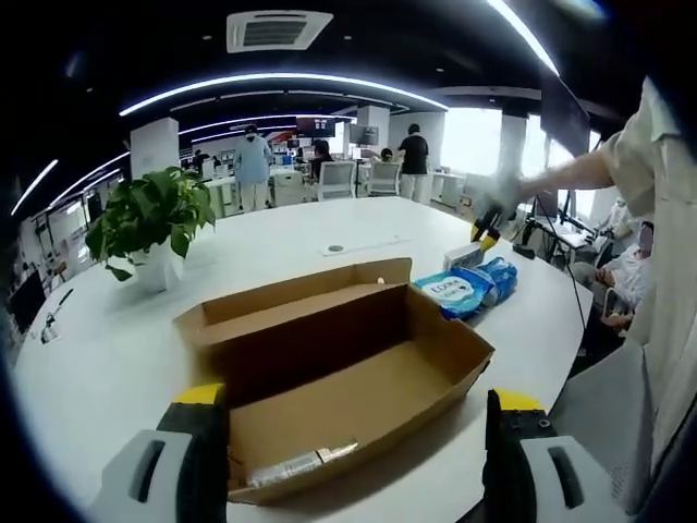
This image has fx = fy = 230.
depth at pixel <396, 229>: 0.78 m
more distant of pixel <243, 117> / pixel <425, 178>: pixel <243, 117>
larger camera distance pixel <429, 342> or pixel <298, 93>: pixel <298, 93>
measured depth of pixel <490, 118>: 3.26 m
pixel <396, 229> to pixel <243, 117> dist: 6.33 m
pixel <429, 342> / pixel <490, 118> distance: 5.34 m
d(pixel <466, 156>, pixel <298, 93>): 3.93 m
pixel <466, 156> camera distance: 4.08 m
